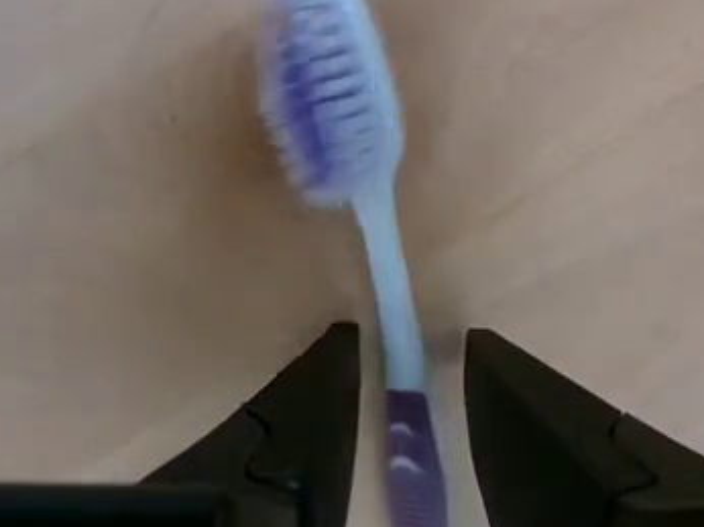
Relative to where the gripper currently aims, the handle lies 0.003 m to the left and 0.012 m up.
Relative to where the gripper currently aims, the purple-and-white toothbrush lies 0.011 m to the left and 0.044 m up.
